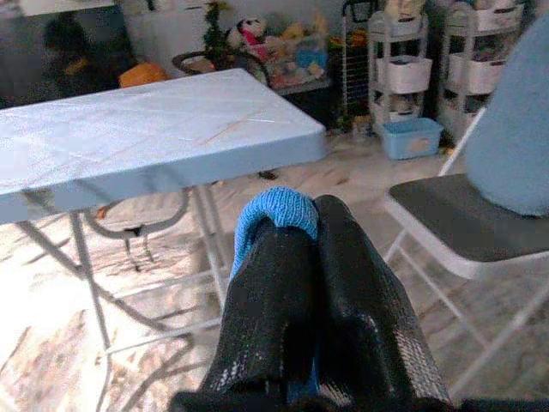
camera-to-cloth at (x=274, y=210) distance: 8 cm
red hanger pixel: no red hanger in view
